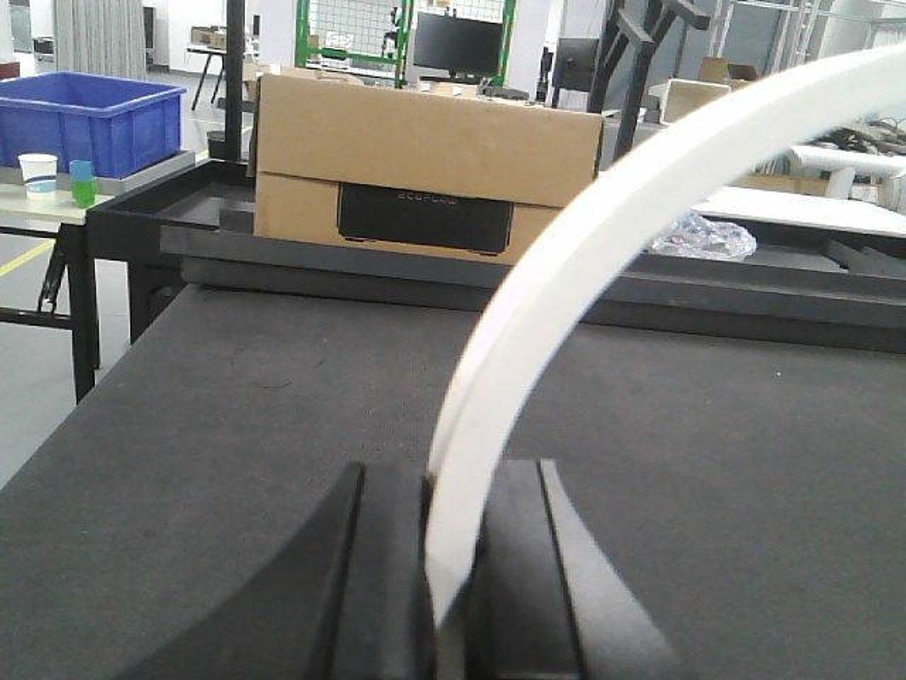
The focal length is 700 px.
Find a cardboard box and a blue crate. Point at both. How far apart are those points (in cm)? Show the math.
Cardboard box: at (382, 169), depth ≈ 92.5 cm
Blue crate: at (118, 123), depth ≈ 143.5 cm
Offset in the image plane ≈ 61.4 cm
Depth offset = 143.5 − 92.5 = 51.0 cm
Straight-line distance = √(offset in the image plane² + depth offset²) = √(61.4² + 51.0²) = 79.8 cm
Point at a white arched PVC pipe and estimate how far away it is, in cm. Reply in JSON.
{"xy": [700, 155], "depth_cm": 8.9}
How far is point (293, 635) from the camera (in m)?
0.07
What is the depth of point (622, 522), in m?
0.59
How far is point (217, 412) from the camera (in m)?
0.67
